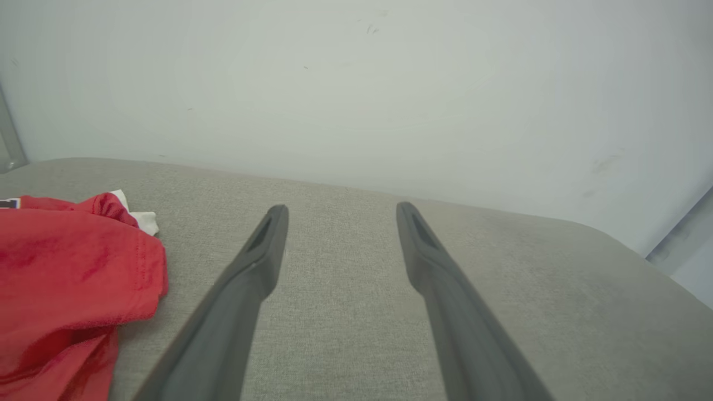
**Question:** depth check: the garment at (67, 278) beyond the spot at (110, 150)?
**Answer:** no

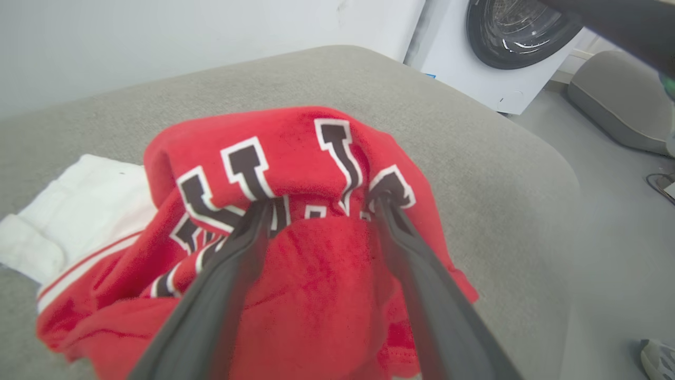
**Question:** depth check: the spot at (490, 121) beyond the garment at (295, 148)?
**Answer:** yes

